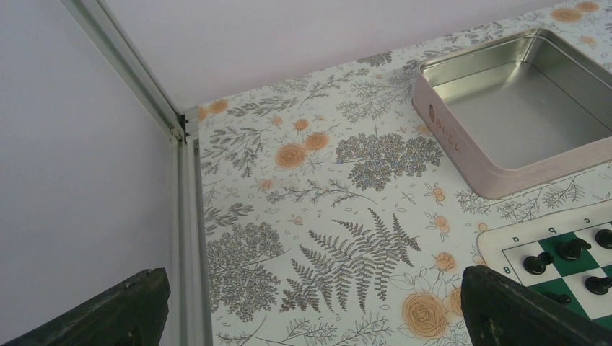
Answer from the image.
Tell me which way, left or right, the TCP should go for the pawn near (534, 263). Right, I think.
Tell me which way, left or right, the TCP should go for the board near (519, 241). Right, I think.
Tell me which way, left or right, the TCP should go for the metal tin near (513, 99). Right, I think.
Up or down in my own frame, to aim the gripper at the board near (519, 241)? You'd move down.
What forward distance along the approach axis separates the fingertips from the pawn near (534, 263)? 15.7 cm forward.
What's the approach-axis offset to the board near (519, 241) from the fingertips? It's 18.4 cm.
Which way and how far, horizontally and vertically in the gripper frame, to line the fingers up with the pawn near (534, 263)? Shift 20.8 cm right and 12.8 cm down.
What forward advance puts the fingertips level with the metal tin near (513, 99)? The metal tin near (513, 99): 34.9 cm.
